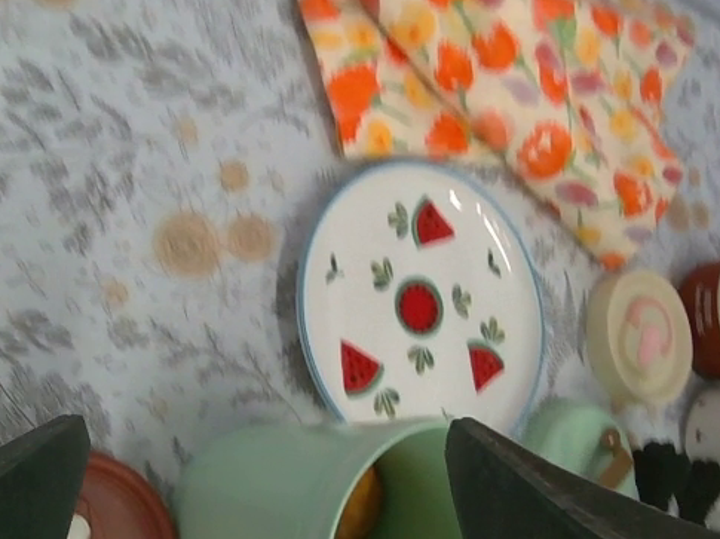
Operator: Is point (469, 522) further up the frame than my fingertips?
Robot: no
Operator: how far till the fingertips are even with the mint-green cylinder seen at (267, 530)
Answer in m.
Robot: 0.022 m
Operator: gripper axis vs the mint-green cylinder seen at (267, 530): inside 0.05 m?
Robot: no
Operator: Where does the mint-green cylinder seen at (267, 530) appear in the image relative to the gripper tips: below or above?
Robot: below
